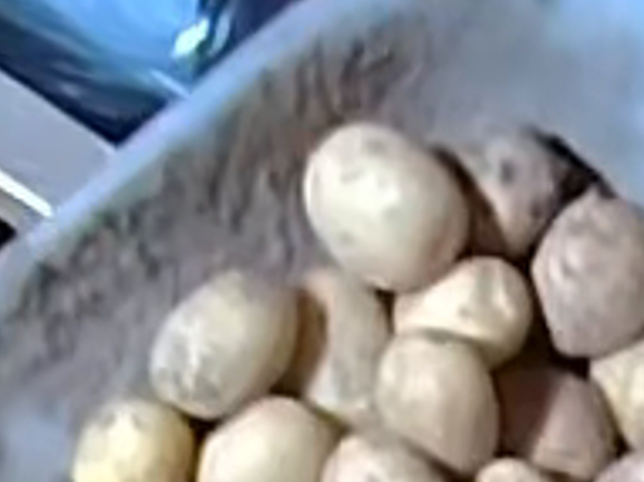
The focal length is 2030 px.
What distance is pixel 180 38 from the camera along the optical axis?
0.571m

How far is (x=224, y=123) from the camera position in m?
0.453

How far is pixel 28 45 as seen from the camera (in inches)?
26.43

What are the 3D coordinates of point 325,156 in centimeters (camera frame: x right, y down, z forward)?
(0.1, -1.9, 46.5)

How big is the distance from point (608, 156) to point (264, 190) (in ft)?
0.279

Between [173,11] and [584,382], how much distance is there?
17.0 centimetres

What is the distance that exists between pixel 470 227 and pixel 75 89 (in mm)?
247

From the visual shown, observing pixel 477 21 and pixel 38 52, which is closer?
pixel 477 21

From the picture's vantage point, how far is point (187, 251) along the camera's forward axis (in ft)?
1.540

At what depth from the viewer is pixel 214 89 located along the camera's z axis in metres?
0.452

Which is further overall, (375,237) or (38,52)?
(38,52)

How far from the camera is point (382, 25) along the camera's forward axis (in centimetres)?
46.7

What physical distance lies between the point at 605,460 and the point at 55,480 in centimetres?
12.7

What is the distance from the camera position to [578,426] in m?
0.469

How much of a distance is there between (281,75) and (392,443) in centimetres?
8.7

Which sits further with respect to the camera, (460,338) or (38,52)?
(38,52)

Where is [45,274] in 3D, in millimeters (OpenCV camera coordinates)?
(-61, 7, 449)

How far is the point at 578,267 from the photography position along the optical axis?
47.2cm

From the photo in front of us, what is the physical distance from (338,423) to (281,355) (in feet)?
0.075

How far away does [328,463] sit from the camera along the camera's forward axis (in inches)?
17.50

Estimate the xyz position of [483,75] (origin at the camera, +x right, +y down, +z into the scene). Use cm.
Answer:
(3.8, -3.9, 48.3)
